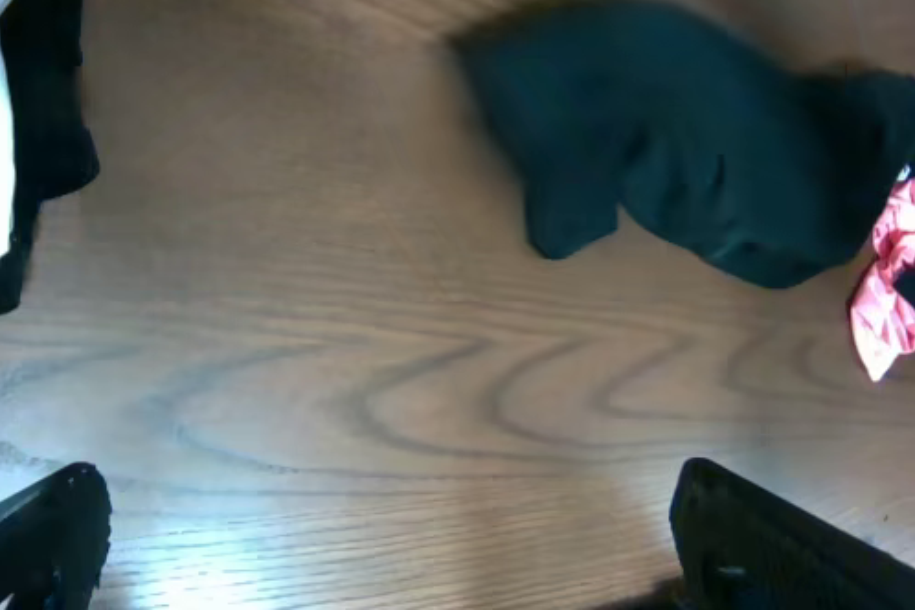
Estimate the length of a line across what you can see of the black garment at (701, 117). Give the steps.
Physical span ≈ 16.6 cm
Opposite edges: (684, 247), (714, 25)
Span in the image = √((714 − 684)² + (247 − 25)²) = 224 px
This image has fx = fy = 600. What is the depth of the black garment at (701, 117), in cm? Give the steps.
Depth = focal length × physical span ÷ span in the image = 600 × 16.6 ÷ 224 = 44.5 cm
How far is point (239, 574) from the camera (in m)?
0.330
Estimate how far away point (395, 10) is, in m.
0.358
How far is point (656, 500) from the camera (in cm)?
46.2
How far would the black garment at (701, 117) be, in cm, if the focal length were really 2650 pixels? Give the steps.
Depth = focal length × physical span ÷ span in the image = 2650 × 16.6 ÷ 224 = 196.4 cm
